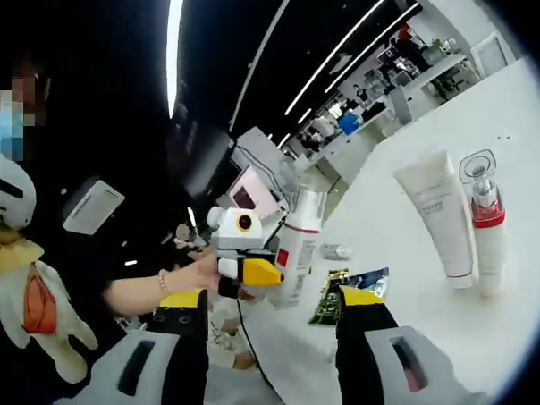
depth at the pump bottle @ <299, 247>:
15.5 centimetres
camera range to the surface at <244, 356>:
35.7 centimetres
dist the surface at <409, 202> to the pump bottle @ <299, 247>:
38.9 centimetres
